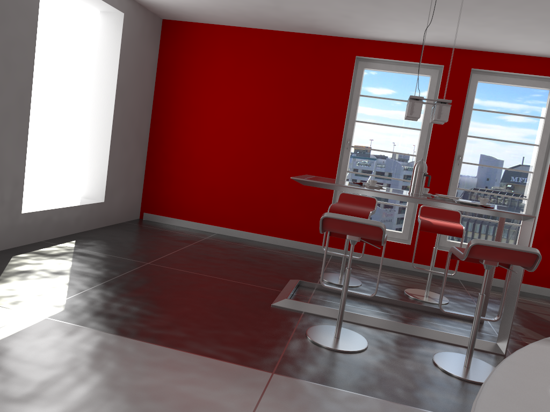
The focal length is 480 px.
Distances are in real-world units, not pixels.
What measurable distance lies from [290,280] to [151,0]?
136 inches

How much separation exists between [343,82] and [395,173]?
49.0 inches

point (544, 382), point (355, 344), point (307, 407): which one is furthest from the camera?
point (355, 344)

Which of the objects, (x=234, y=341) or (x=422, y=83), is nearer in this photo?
(x=234, y=341)

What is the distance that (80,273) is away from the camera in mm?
3752

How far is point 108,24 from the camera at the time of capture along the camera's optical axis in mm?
5264

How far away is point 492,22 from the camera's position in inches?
170

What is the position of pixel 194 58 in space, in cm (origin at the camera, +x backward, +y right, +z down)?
(-602, -102, -186)

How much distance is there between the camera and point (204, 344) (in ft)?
9.17

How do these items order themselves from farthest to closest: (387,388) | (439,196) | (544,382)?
(439,196)
(387,388)
(544,382)

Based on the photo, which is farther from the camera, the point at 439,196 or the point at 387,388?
the point at 439,196

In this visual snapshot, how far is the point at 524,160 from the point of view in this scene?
5437 millimetres

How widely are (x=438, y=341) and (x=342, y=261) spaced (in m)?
1.43

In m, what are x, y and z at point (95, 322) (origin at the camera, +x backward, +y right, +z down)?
(-2.88, -1.09, 0.70)

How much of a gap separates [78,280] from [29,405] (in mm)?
1698

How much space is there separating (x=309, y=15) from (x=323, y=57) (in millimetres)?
789

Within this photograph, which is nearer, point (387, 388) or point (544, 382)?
point (544, 382)

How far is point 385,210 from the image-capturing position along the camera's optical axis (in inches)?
229

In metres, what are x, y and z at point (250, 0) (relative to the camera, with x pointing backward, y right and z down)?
(-4.74, -0.25, -2.05)

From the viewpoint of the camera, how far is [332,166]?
5778mm

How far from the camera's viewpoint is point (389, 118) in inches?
225

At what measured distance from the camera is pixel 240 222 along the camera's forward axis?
6.09 metres

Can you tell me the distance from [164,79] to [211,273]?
3.02m
